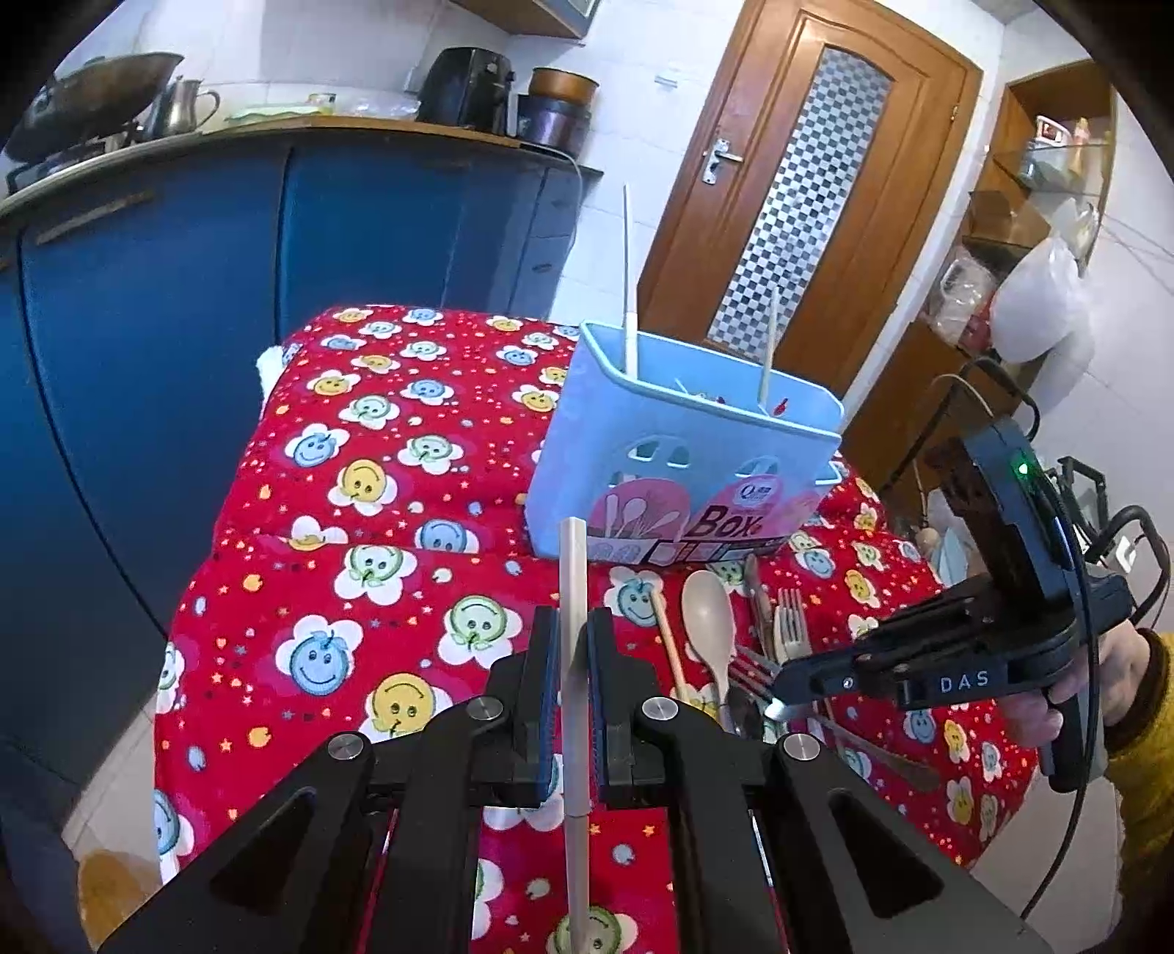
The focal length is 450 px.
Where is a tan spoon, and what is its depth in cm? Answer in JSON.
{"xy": [706, 610], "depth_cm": 23.3}
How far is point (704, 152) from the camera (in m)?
1.119
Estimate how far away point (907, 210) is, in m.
0.969
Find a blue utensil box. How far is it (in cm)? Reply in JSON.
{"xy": [674, 468], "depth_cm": 20.6}
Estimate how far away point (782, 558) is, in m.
0.294
